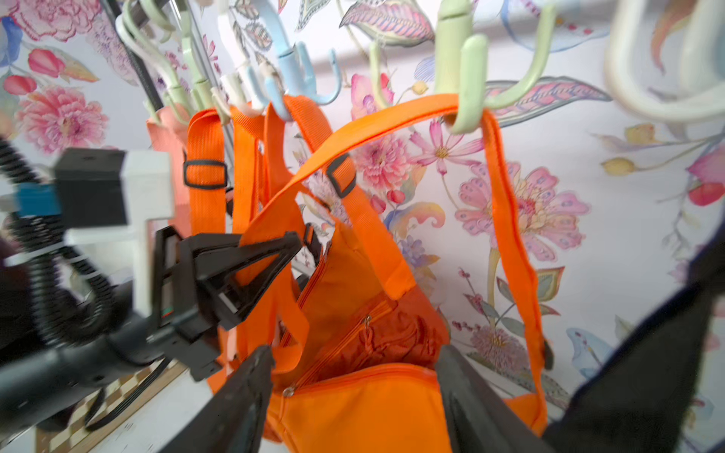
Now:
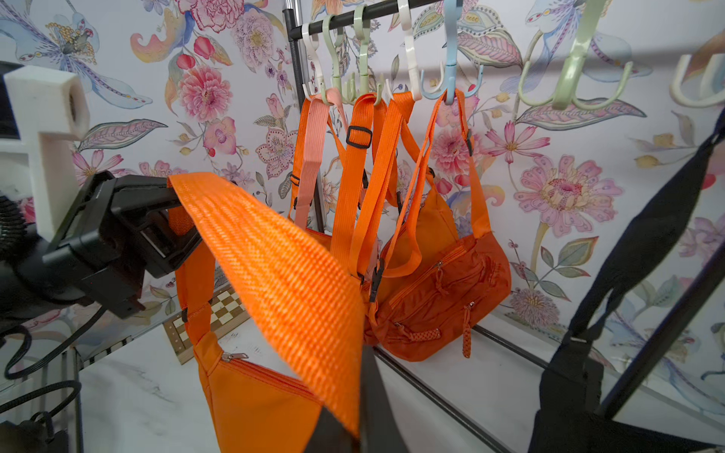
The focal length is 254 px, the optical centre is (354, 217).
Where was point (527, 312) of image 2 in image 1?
[491, 352]
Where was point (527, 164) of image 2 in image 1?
[464, 175]
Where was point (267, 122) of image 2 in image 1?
hidden
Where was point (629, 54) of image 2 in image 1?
[576, 5]
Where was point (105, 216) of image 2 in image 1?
moved
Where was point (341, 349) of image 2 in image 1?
moved
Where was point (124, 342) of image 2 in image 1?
out of view
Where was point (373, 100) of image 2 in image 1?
[217, 118]
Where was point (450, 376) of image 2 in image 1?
out of view
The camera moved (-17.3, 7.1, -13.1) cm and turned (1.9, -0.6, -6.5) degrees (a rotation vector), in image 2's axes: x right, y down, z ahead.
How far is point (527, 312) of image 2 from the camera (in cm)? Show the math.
Same point in image 1: (491, 352)
Lens distortion: small, but non-square pixels can throw off triangulation
Depth ≈ 58.6 cm
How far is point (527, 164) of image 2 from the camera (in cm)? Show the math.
Same point in image 1: (464, 175)
Lens distortion: small
With the camera's turn undone = (464, 175) rotated by (-1.9, 0.6, 6.5) degrees = (470, 196)
Disparity in x = 470 - 527 = -57 px
Pixels from centre = 470 - 354 = 116 px
Depth = (focal length · move right - pixels from centre · move ahead) / disparity = (254 · (-17.3) - 116 · (-13.1)) / (-57) = (-4394.2 - (-1519.6)) / (-57) = -2874.6 / (-57) = 50.4 cm
